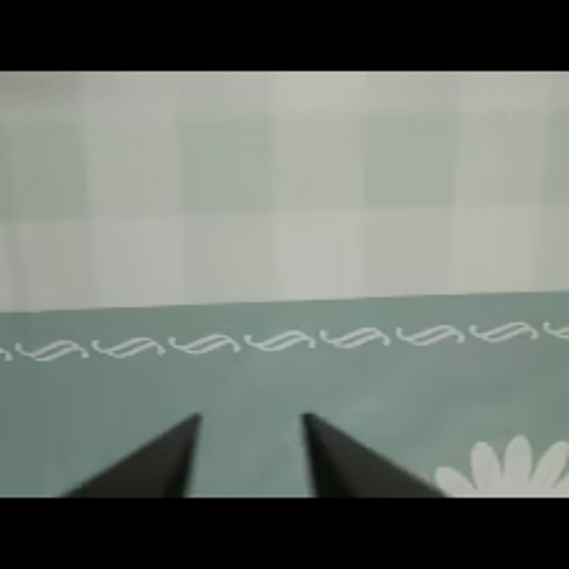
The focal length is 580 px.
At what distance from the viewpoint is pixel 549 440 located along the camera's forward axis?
12.30 inches

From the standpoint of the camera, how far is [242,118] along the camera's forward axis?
264mm

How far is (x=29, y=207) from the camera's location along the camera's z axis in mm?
270

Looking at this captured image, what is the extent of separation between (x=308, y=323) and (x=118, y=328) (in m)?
0.095

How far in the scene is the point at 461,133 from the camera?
0.888 feet

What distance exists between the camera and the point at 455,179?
0.277 metres

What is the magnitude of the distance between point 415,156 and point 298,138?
0.183ft

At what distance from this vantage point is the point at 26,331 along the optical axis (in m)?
0.286

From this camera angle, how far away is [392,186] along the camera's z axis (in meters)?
0.276

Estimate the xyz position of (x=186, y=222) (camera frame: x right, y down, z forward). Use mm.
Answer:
(-29, -45, 276)

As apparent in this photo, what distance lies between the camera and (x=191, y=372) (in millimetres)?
296

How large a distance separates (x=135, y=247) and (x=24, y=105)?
0.256ft

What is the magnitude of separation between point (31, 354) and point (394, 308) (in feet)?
0.600

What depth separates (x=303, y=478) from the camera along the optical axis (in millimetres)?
314

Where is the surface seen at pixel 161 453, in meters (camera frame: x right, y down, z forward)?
(-0.023, 0.037, 0.157)

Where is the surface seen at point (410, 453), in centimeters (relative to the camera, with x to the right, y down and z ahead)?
(8.7, 7.4, 31.2)

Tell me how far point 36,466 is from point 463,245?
244mm

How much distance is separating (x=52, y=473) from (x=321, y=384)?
0.149 metres
